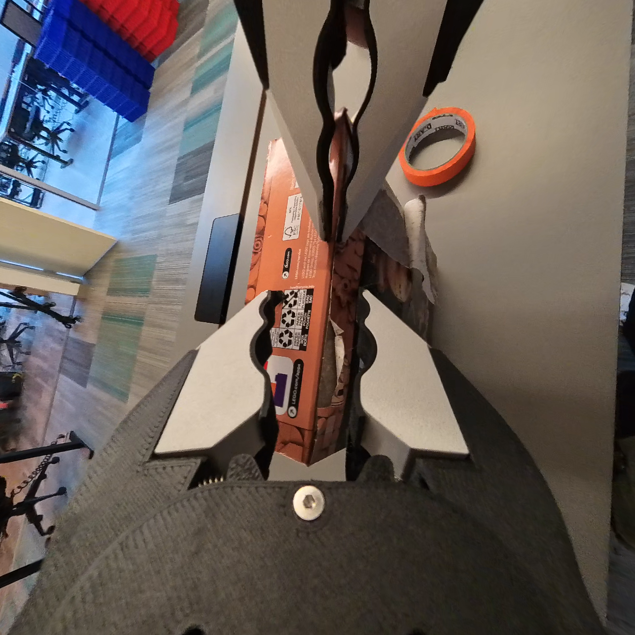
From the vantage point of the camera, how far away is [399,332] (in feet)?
0.333

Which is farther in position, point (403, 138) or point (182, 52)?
point (182, 52)

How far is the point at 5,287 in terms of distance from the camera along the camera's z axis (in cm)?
296.4

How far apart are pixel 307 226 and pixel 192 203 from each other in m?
2.429

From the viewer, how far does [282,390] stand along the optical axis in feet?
0.442

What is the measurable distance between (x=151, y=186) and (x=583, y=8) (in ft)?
10.429

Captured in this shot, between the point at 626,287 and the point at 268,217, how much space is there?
1.084 meters

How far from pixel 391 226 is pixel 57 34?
4134 millimetres

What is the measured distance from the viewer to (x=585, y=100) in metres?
0.301

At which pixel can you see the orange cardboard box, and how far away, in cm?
[302, 309], 13.8 cm

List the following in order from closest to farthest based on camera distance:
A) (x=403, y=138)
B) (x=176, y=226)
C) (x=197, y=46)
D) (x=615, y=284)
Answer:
(x=403, y=138) < (x=615, y=284) < (x=176, y=226) < (x=197, y=46)

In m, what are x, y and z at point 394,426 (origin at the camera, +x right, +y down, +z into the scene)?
(0.019, 0.028, 0.067)

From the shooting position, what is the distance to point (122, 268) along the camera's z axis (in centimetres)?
270.7

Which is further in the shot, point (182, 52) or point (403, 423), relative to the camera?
point (182, 52)

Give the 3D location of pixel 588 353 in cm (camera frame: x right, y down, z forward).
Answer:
(27.2, 3.6, 26.7)

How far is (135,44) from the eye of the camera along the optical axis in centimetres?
298.7

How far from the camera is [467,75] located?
0.378 metres

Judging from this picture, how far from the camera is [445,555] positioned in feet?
0.143
